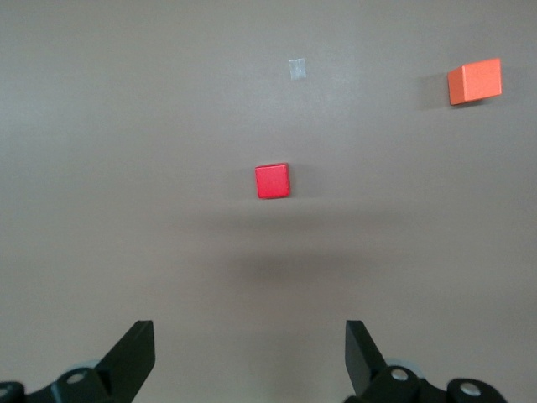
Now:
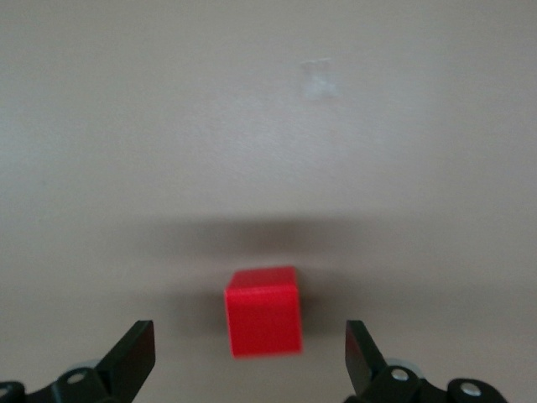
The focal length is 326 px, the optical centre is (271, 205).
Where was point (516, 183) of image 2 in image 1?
[395, 119]
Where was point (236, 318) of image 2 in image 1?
[259, 179]
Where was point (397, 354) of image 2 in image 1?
[338, 206]
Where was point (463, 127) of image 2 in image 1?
[369, 91]
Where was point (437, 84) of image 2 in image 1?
[355, 70]
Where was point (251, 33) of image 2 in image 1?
[264, 47]
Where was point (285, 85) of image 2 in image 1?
[281, 73]
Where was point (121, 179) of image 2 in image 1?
[202, 122]
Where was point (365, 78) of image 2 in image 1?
[320, 68]
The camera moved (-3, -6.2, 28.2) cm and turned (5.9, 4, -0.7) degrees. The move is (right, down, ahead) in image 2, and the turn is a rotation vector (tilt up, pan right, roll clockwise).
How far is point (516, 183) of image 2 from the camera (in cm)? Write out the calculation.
In image 1: (395, 119)
Lens distortion: small
With the camera's turn undone = (395, 119) rotated by (-5.9, -4, 0.7) degrees = (368, 157)
Parallax in x = 368 - 516 = -148 px
Pixels from centre = 368 - 271 = 97 px
Depth = (focal length · move right - pixels from centre · move ahead) / parallax = (326 · (-3) - 97 · 28.2) / (-148) = (-978 - 2735.4) / (-148) = -3713.4 / (-148) = 25.1 cm
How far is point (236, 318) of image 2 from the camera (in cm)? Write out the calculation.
In image 1: (259, 179)
Lens distortion: small
With the camera's turn undone = (259, 179) rotated by (-5.9, -4, 0.7) degrees = (236, 212)
Parallax in y = 212 - 318 = -106 px
Pixels from centre = 212 - 205 = 7 px
Depth = (focal length · move down - pixels from centre · move ahead) / parallax = (326 · (-6.2) - 7 · 28.2) / (-106) = (-2021.2 - 197.4) / (-106) = -2218.6 / (-106) = 20.9 cm
